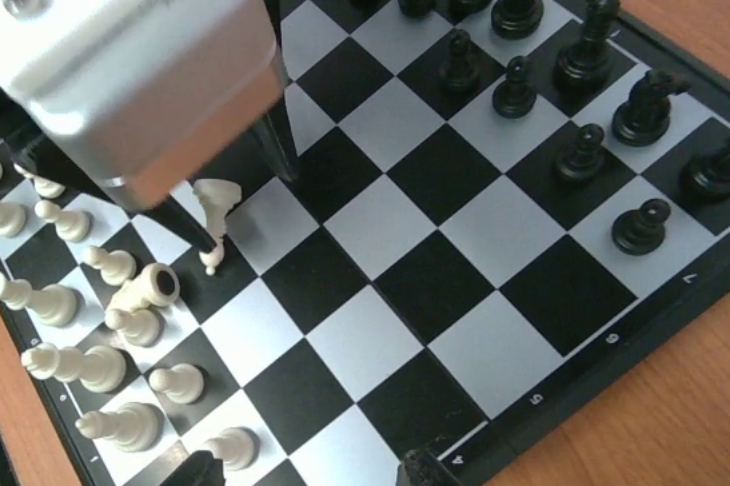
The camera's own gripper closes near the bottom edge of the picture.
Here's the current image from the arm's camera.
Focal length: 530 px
Q1. Whether the board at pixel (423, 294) is to the gripper's right.
A1. yes

Q2. how far in front of the tool tip is the board, along the approach
I need it in cm. Tell me briefly.
A2. 10.2 cm in the pointing direction.

